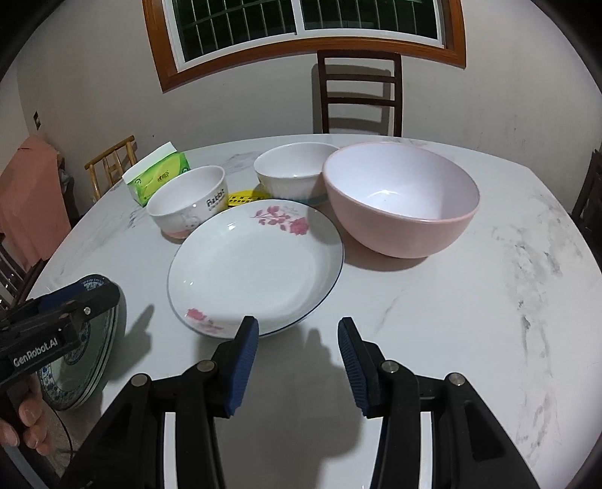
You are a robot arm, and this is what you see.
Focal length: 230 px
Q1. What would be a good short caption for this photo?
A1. Robot gripper facing dishes on a marble-patterned table

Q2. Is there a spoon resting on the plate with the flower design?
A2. No, there is no spoon on that plate.

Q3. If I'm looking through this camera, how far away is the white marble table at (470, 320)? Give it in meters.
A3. 0.161

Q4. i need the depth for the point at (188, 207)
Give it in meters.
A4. 0.229

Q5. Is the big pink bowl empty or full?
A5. The big pink bowl is empty.

